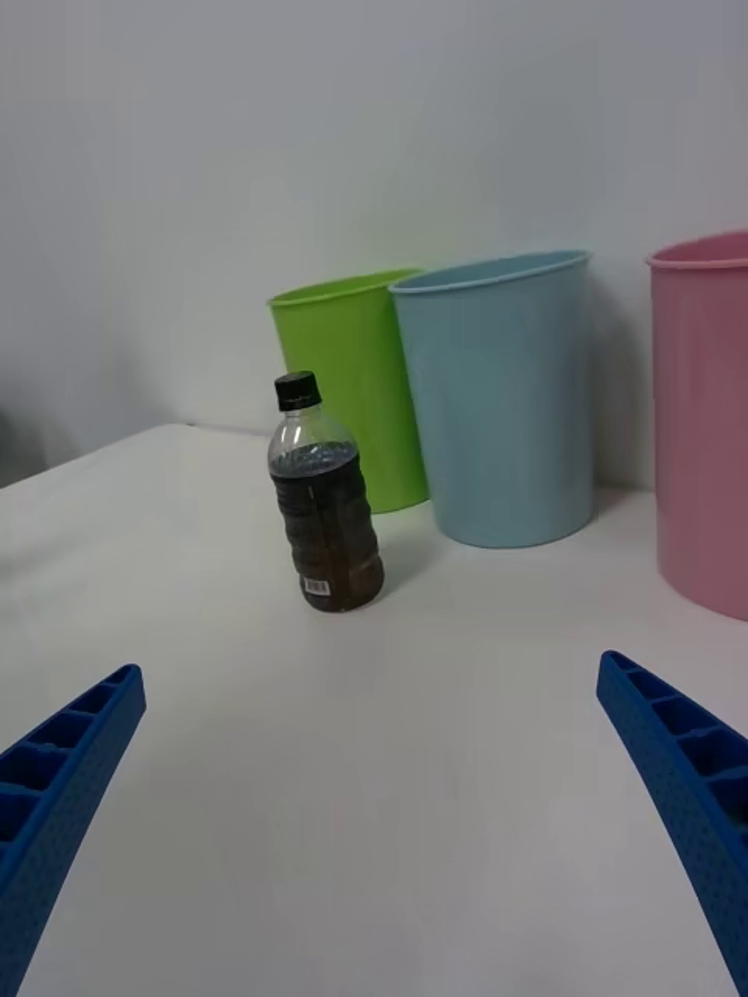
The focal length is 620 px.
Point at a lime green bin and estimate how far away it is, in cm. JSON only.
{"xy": [349, 382], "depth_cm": 56.6}
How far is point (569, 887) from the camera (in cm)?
26.1
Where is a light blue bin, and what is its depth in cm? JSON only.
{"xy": [502, 398], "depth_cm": 46.3}
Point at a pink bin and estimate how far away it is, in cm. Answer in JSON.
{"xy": [705, 421], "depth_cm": 35.6}
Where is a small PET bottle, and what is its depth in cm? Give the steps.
Position in the image: (324, 503)
Endpoints: (294, 373), (346, 611)
Apparent size = sqrt((346 - 294)^2 + (611 - 373)^2) = 244 px
True size ≈ 18.5 cm
Distance = focal length * true size / apparent size = 620 * 18.5 / 244 = 47.0 cm
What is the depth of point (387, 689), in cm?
39.5
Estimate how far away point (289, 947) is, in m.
0.260
